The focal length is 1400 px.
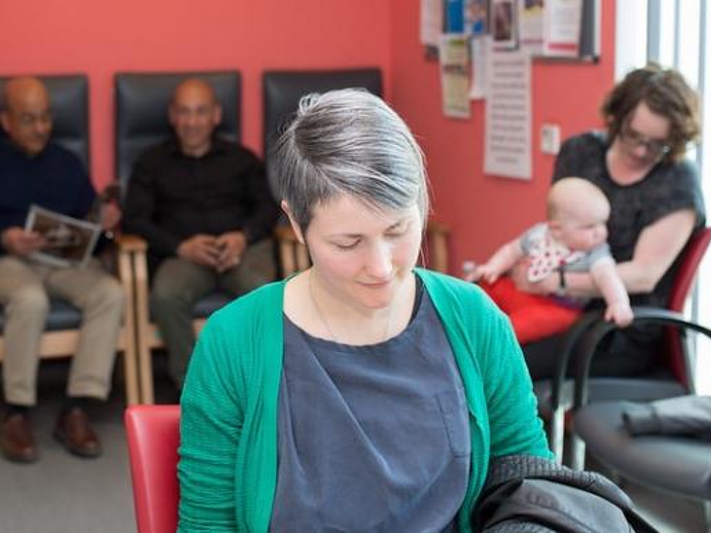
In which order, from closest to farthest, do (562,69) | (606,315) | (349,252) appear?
(349,252) < (606,315) < (562,69)

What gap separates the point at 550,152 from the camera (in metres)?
4.84

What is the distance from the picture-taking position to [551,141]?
4820mm

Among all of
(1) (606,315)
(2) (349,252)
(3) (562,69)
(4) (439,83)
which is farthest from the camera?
(4) (439,83)

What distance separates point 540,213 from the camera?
4.93 metres

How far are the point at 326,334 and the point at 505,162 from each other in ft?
10.5

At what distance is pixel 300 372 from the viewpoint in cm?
197

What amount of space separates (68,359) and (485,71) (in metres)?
2.06

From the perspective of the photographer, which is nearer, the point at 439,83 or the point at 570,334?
the point at 570,334

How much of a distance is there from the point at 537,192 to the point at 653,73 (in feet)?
4.05

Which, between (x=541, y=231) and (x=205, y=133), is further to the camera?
(x=205, y=133)

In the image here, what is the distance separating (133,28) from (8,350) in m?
1.56

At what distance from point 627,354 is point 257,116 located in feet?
8.19

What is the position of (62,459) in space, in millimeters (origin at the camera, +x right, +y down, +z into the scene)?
(-985, 648, 4687)

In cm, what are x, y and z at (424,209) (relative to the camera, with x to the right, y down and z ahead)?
(10, -8, 197)

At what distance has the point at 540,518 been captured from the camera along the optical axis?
1878mm

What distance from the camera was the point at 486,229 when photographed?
17.6 ft

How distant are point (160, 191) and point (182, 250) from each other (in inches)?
11.6

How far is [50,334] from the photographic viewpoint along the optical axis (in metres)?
4.89

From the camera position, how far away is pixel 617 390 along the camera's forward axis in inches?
146

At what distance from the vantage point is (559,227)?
12.7ft

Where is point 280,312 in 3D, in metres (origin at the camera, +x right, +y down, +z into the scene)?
(-0.11, 0.07, 2.01)
